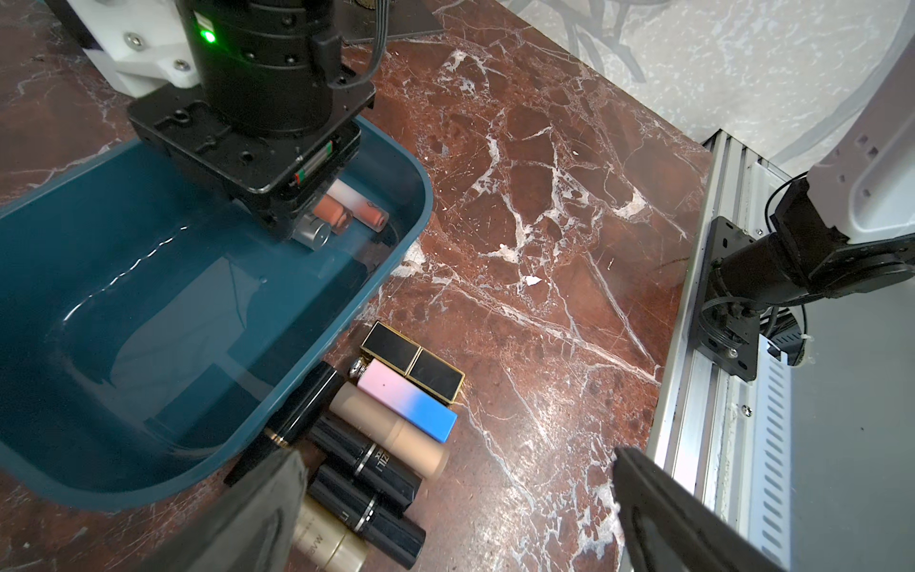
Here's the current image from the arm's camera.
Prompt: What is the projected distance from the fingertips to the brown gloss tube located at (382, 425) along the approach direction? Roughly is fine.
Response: 9 centimetres.

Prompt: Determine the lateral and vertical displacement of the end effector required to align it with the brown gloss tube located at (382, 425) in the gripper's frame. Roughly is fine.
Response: You'd move 5 centimetres left and 8 centimetres down.

